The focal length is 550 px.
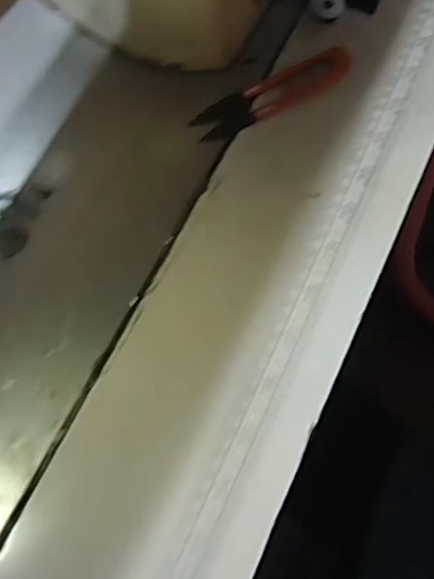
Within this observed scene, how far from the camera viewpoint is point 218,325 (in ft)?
0.989

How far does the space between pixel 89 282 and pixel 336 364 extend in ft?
0.449

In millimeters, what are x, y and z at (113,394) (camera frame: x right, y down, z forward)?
(-48, 47, 300)

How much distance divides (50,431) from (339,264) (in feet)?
0.541

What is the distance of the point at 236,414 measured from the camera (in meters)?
0.296

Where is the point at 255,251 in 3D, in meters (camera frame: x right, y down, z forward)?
(0.022, -0.022, 0.304)

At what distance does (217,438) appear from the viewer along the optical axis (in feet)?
0.970

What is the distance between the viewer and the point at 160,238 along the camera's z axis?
309mm

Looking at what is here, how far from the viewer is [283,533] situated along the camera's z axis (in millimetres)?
531

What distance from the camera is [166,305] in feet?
0.995

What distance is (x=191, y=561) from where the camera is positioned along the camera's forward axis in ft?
0.954

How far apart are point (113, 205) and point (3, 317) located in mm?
77

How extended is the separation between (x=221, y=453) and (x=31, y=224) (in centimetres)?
15.5

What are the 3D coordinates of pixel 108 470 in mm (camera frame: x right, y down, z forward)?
(-48, 81, 296)

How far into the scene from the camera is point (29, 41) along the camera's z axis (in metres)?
0.324

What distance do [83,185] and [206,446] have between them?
0.151 metres

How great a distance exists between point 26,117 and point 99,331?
130 millimetres

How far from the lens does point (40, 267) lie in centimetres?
31.4
